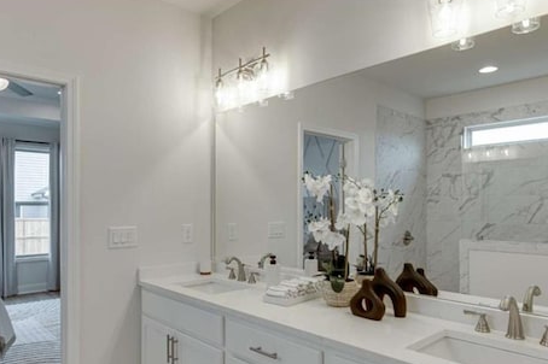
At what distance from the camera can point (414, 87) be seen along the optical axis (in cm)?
190

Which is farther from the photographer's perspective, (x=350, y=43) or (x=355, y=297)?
(x=350, y=43)

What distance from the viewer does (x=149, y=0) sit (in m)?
2.68

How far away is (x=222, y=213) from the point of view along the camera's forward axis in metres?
2.87

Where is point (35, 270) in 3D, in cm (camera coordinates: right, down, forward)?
(-371, 138, 620)

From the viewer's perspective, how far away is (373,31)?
2.03 m

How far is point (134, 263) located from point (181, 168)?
70cm

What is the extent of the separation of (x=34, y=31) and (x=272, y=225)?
1.69 m

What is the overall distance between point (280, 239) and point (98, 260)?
1084 mm

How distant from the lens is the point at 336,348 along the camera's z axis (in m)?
1.39

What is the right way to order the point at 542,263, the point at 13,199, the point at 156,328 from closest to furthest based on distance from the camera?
the point at 542,263 → the point at 156,328 → the point at 13,199

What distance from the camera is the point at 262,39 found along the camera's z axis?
2608 mm

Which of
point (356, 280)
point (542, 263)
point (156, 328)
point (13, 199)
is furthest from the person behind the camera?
point (13, 199)

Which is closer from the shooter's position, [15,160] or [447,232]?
[447,232]

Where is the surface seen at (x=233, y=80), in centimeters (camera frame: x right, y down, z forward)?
(-27, -67, 277)

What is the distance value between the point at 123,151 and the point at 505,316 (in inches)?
84.0

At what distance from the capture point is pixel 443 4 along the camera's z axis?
172 centimetres

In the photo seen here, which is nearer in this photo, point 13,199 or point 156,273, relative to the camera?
point 156,273

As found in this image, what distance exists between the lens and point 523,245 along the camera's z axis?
1564 millimetres

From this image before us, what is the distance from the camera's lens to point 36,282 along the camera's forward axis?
20.3 feet

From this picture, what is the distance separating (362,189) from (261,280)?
3.28ft

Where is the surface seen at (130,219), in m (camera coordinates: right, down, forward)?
(-0.89, 0.24, 2.51)

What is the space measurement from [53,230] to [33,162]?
111 cm
